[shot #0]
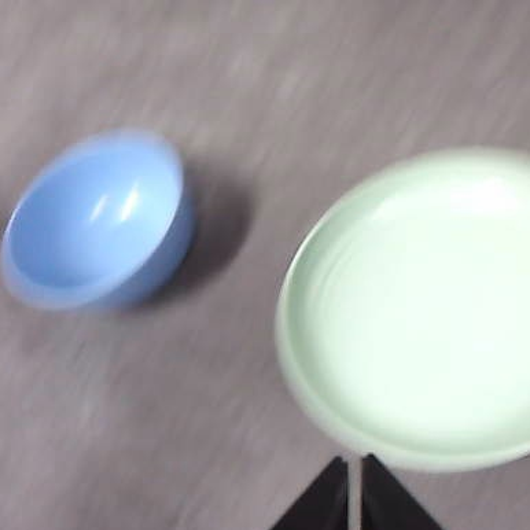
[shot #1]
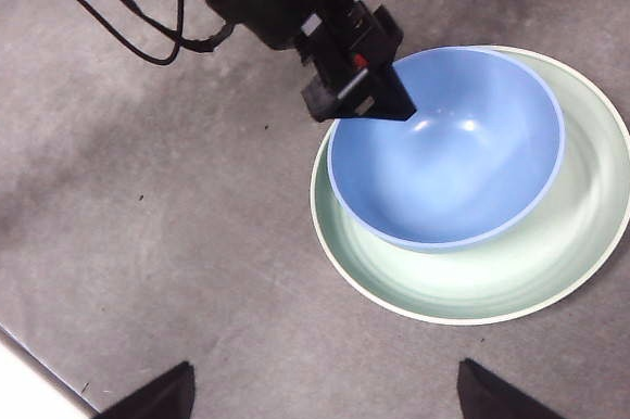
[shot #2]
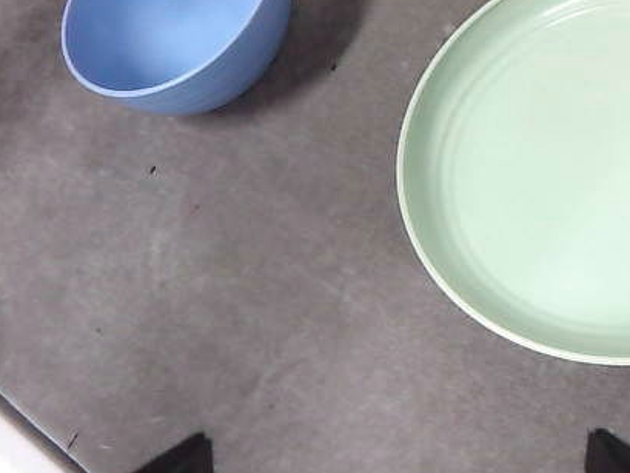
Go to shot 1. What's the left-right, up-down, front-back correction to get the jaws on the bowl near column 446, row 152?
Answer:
right 0.087 m / up 0.016 m / forward 0.253 m
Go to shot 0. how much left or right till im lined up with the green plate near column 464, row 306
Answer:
right 0.067 m
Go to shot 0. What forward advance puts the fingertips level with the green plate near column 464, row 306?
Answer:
~0.244 m
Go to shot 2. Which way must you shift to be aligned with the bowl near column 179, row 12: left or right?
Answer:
left
